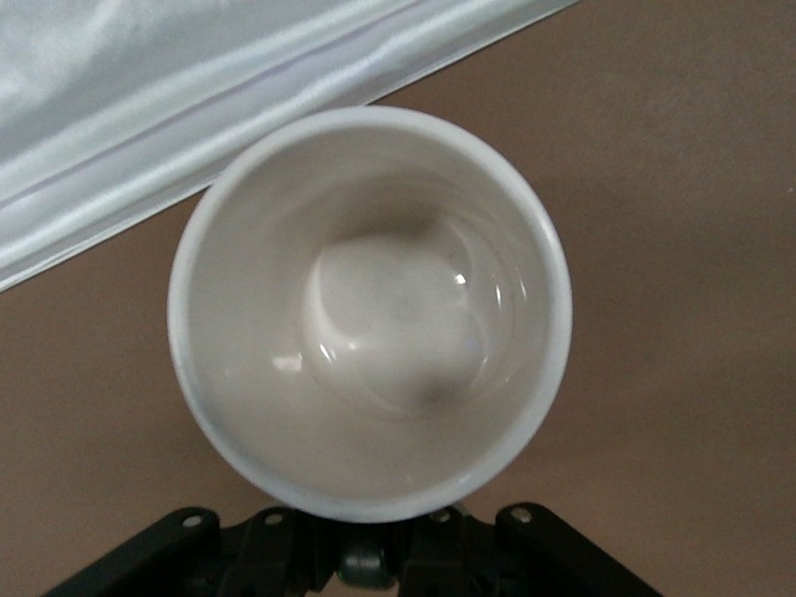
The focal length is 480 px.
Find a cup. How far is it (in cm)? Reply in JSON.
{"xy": [371, 297], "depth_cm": 18.9}
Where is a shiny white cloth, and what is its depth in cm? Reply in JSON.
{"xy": [131, 98], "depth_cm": 24.1}
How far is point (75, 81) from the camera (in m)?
0.25
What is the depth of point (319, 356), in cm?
18.7
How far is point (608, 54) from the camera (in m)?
0.20
